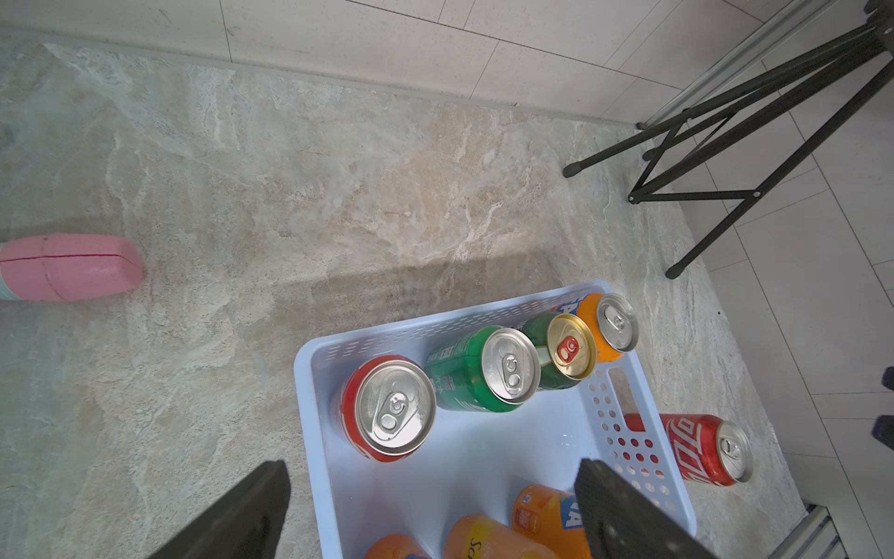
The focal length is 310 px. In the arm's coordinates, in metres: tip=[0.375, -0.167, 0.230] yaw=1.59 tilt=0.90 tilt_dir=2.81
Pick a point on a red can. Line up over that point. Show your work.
Red can: at (389, 409)
Going straight down, the gripper lands at: (367, 446)
Gap right in the picture ≈ 0.011 m
Gap up in the picture ≈ 0.019 m
Picture right, in the arm's axes = (cos(yaw), sin(yaw)) = (cos(1.59), sin(1.59)) = (-0.019, 1.000)
Picture up, in the arm's axes = (-sin(yaw), cos(yaw)) = (-1.000, -0.019)
Move = gap right · picture right + gap up · picture up = 0.011 · (-0.019, 1.000) + 0.019 · (-1.000, -0.019) = (-0.019, 0.011) m
Target = tip + move = (0.375, -0.167) + (-0.019, 0.011) = (0.356, -0.156) m
Distance to move = √((-0.019)² + 0.011²) = 0.022 m
Lined up before the move (within 0.02 m)? 0.022 ≥ 0.02, so no
